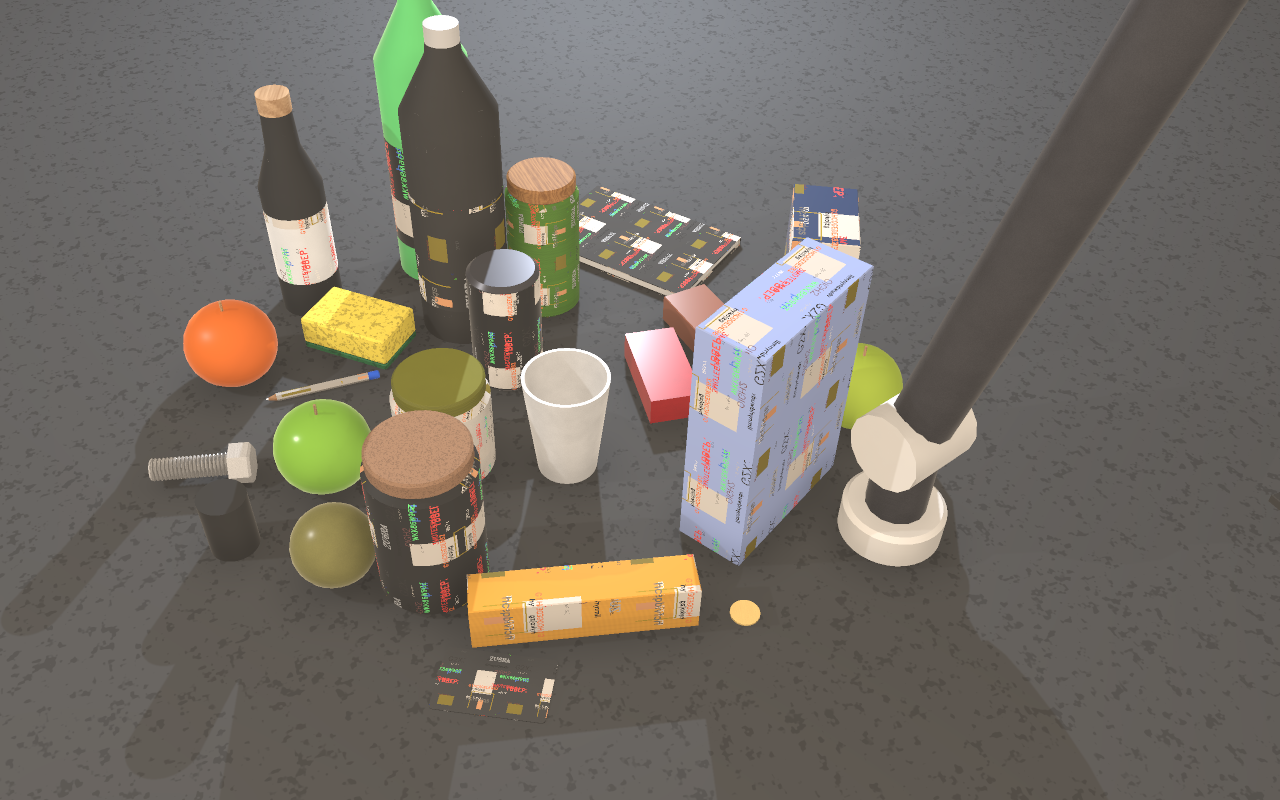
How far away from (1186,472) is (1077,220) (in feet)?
1.49

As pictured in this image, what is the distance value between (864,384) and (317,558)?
48.2 cm

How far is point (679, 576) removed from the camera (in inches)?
33.78

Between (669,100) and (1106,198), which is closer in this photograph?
(1106,198)

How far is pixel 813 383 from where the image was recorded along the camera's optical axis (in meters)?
0.87

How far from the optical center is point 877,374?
1000mm

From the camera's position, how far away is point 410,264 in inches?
46.88

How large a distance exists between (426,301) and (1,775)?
53.7 centimetres

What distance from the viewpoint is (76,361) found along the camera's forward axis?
3.563 ft

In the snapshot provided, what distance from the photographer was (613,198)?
130.9cm

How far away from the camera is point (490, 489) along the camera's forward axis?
979mm

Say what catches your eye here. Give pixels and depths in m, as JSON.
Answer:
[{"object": "jar", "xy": [546, 227], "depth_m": 1.078}, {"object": "book", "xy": [648, 243], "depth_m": 1.244}]

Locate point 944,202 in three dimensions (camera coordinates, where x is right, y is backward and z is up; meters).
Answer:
(0.361, -1.342, 0.234)

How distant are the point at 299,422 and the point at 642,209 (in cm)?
51.9

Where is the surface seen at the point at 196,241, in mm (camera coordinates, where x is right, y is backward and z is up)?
(-485, -1238, 173)

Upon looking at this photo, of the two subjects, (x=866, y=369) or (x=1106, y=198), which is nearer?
(x=1106, y=198)

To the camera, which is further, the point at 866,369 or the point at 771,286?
the point at 866,369

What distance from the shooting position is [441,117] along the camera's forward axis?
963 mm
